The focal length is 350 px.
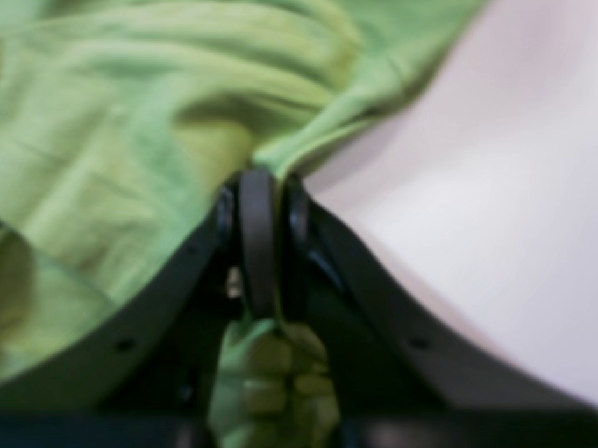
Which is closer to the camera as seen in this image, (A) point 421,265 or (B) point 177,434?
(B) point 177,434

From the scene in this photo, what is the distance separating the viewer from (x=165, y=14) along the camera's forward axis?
99mm

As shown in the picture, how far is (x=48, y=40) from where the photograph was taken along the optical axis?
0.10 metres

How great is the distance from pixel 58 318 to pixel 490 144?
0.14 meters

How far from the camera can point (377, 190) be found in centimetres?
10.8

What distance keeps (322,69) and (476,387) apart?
8.6 cm

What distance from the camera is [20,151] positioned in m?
0.10

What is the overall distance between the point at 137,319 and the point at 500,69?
116mm

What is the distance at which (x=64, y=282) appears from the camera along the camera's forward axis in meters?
0.10

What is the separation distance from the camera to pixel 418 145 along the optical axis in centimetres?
10.6

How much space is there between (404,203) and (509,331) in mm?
49

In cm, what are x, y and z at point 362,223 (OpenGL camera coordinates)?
(1.9, 0.0, -10.9)

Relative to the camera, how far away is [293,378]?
10.1cm

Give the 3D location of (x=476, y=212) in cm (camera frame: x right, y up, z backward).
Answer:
(5.2, 0.3, -10.7)

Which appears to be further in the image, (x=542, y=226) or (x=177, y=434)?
(x=542, y=226)

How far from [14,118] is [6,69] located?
0.050 feet

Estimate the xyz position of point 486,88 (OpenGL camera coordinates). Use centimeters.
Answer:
(5.5, 4.0, -10.5)

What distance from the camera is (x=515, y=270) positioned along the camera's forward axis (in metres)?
0.11

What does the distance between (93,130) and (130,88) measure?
0.02 meters

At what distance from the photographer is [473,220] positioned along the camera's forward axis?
0.352 ft
